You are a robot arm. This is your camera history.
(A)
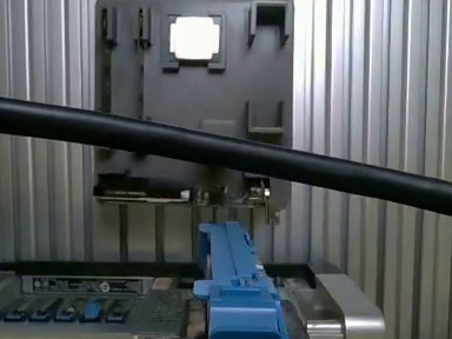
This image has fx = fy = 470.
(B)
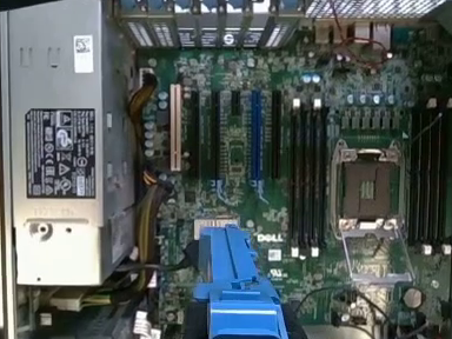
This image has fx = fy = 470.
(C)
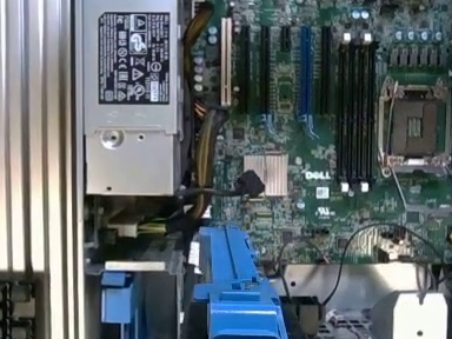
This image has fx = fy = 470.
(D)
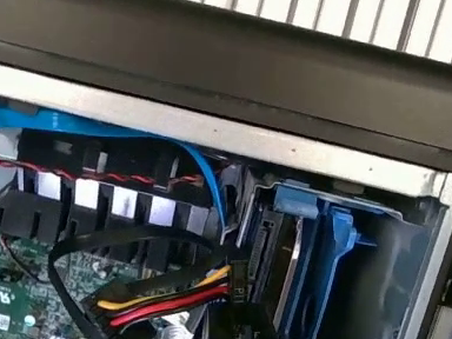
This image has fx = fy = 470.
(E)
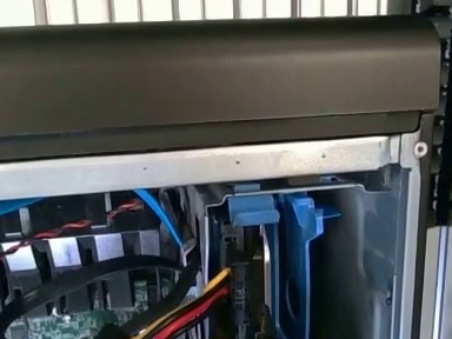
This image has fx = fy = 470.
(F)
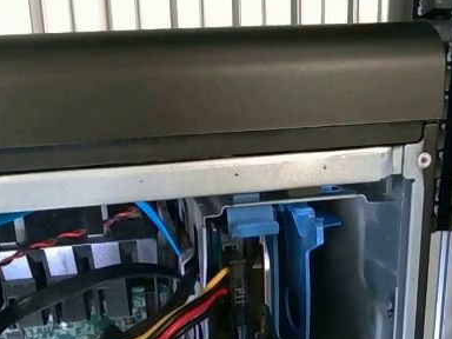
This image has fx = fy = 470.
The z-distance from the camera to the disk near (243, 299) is sixteen centimetres.
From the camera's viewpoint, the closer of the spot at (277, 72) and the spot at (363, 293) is the spot at (277, 72).
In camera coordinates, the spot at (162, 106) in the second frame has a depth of forty-seven centimetres.
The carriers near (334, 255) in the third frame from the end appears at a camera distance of twenty-one centimetres.
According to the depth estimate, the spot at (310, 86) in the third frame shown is forty-eight centimetres from the camera.
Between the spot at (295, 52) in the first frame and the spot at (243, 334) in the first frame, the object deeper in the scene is the spot at (295, 52) in the first frame.
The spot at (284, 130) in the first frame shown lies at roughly forty-six centimetres from the camera.
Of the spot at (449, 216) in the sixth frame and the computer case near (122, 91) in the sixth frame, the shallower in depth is the computer case near (122, 91) in the sixth frame.
